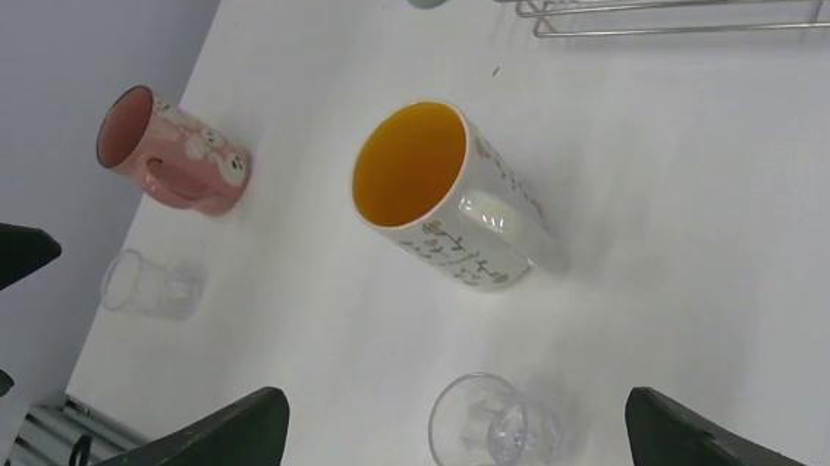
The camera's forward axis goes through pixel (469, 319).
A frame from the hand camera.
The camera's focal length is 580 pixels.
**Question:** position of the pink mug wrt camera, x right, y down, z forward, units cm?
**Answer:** (-29.1, -16.2, 52.1)

